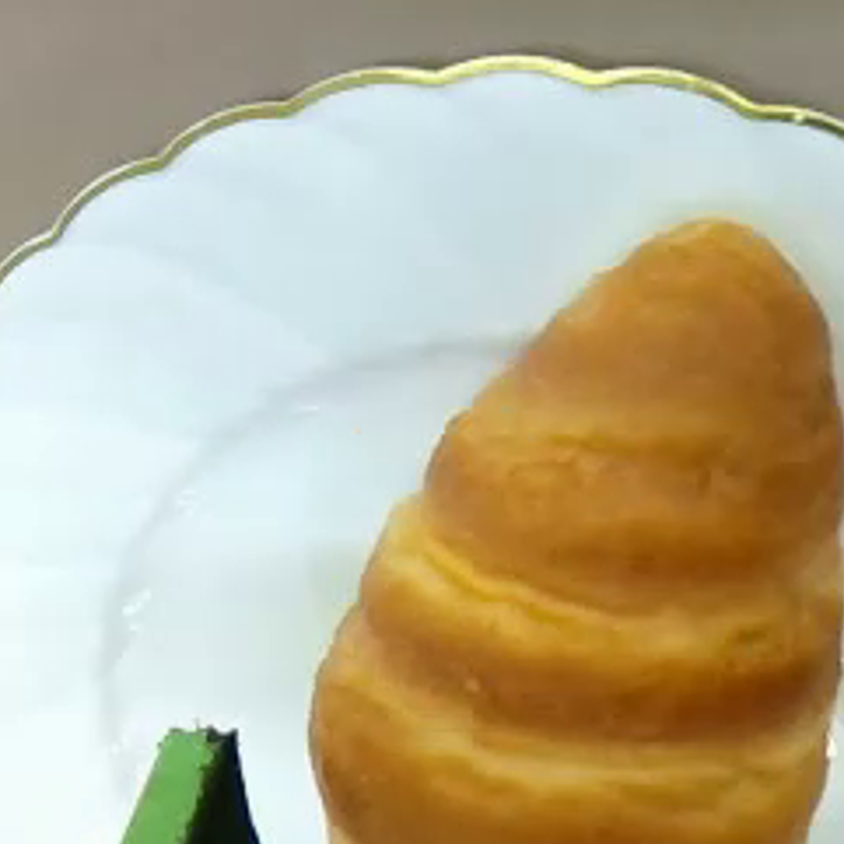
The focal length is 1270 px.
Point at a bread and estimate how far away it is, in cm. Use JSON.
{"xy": [579, 677], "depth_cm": 14.2}
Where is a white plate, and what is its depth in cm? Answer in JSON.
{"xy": [183, 411], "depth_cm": 17.5}
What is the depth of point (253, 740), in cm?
19.6
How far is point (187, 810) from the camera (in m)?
0.120
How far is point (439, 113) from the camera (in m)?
0.152
